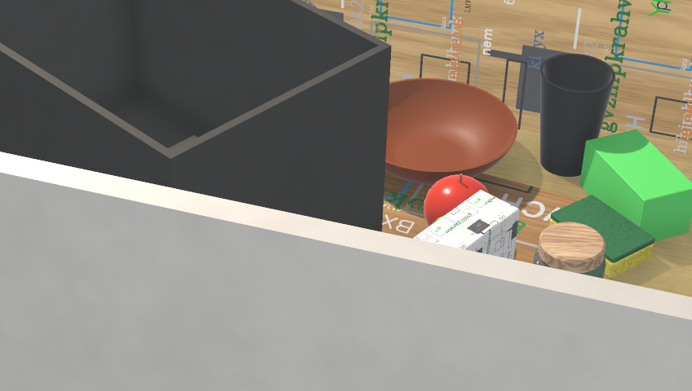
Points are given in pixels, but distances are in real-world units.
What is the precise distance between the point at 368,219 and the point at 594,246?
0.887 feet

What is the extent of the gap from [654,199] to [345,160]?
1.017ft

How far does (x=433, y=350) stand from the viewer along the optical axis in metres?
0.89

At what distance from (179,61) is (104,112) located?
0.35 meters

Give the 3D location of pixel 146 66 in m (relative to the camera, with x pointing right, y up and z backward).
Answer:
(-0.219, 0.142, -1.630)

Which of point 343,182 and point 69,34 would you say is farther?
point 69,34

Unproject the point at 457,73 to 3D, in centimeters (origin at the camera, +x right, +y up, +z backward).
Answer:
(15.1, 16.6, -201.2)

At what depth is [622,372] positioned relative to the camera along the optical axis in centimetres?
85.9

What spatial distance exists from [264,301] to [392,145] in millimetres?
697

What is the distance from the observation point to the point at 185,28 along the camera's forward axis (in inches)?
60.86

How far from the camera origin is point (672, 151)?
1.98 metres

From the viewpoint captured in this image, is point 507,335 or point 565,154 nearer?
point 507,335

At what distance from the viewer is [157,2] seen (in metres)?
1.56

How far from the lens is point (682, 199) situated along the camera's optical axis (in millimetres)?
1456

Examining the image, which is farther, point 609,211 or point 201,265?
point 609,211

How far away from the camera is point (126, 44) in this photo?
162.5cm

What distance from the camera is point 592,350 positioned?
0.86m
